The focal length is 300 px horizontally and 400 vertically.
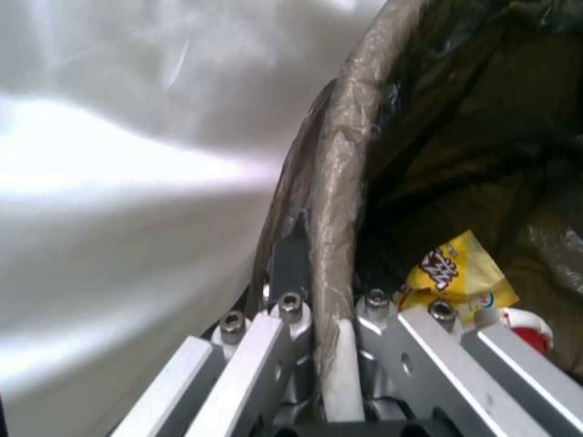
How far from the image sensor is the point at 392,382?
97 millimetres

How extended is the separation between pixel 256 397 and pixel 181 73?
121 mm

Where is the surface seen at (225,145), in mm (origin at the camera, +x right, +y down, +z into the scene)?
(-38, -32, 170)

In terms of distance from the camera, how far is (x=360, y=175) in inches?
4.23

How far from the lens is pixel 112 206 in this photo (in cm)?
13.1

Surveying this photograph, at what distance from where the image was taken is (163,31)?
13.4 centimetres

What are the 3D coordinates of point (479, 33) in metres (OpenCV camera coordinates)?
(0.097, -0.072, 0.150)

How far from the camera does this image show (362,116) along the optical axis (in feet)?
0.359

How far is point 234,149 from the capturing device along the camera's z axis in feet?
0.574

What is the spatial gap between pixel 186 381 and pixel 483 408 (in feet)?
0.231

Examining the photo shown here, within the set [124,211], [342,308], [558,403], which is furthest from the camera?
[124,211]

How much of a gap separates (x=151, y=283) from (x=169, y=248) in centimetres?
1.6

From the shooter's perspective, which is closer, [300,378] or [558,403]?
[558,403]

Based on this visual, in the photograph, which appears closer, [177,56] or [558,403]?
[558,403]

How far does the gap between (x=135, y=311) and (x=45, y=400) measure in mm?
44

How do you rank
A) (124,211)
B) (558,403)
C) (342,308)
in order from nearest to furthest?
(558,403) → (342,308) → (124,211)

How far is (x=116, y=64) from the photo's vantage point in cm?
12.7

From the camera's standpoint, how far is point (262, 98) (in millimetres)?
181

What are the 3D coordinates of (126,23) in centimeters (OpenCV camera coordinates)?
(-7.0, -6.3, 12.4)

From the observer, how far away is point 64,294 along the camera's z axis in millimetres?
123

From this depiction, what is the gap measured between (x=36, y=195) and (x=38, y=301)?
0.032m

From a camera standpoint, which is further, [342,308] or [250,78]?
[250,78]
